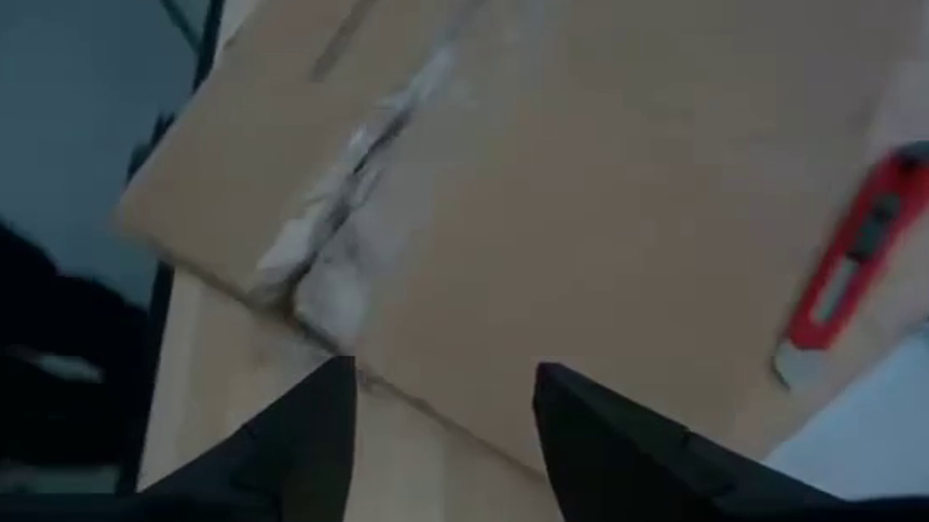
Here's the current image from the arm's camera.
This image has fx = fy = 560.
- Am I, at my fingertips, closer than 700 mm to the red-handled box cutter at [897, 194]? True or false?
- true
